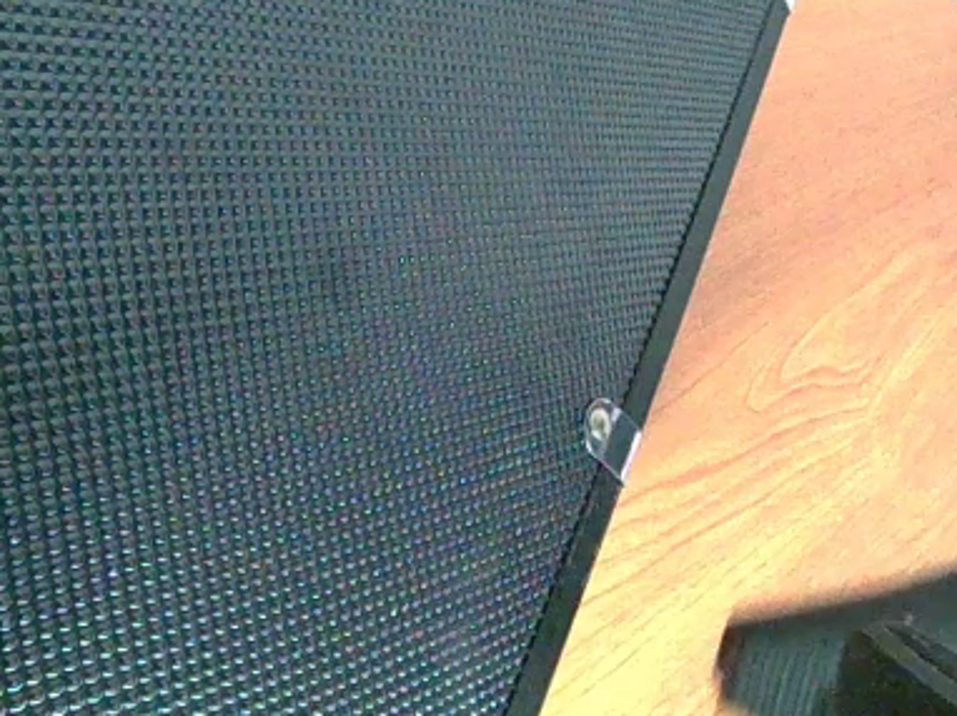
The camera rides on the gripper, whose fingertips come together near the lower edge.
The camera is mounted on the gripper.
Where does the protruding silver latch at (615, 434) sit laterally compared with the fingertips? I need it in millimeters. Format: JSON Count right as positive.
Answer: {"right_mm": 38}
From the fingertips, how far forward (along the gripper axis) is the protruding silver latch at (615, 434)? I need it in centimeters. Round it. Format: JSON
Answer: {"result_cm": 8}
